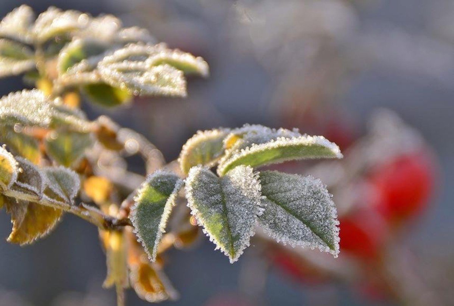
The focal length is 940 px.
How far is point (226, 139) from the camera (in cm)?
18.5
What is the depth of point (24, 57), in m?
0.229
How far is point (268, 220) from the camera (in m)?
0.165
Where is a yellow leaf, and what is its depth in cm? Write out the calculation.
Pixel: (146, 274)
Edges: (125, 229), (162, 300)
Size in pixels = sqrt((162 - 125)^2 + (300 - 229)^2) = 80 px
Physical size: about 1.8 cm
Distance from the camera = focal length * physical size / size in pixels = 940 * 1.8 / 80 = 21.1 cm
